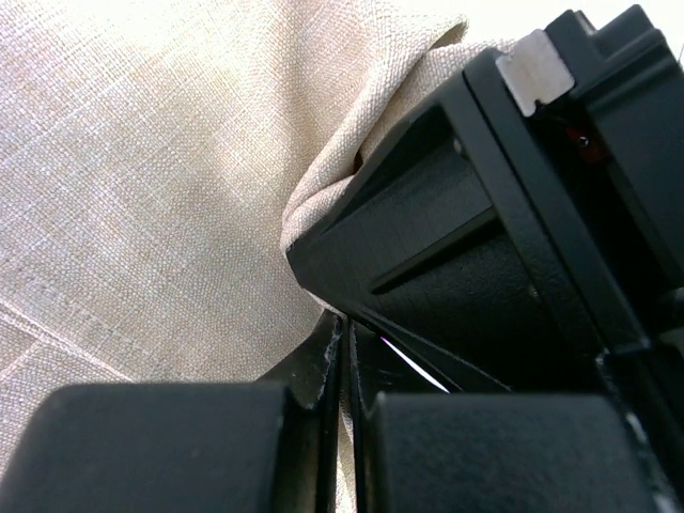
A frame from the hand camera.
Q1. How far is the spot at (x=576, y=123) from where the picture was taken?
A1. Roughly 2.5 inches

Q2. Please give distance of the spot at (x=84, y=372) from the spot at (x=420, y=301).
A2. Roughly 3.8 inches

Q3. Distance of the spot at (x=576, y=123) relative to the spot at (x=3, y=331)?
A3. Roughly 5.4 inches

Q4. Which is the far one, the spot at (x=3, y=331) or the spot at (x=569, y=242)?
A4. The spot at (x=3, y=331)

Q5. Distance from camera: which is greater, the spot at (x=283, y=131) or the spot at (x=420, y=301)?
A5. The spot at (x=283, y=131)

Q6. What distance separates the spot at (x=84, y=372) from the camera?
A6. Roughly 4.6 inches

Q7. How far does the spot at (x=409, y=30) lie from the point of view of this shot?
A7. Roughly 4.4 inches

Q8. Taking depth into account, what's the distance between the spot at (x=283, y=131) and the spot at (x=409, y=30)?
A8. Roughly 1.8 inches

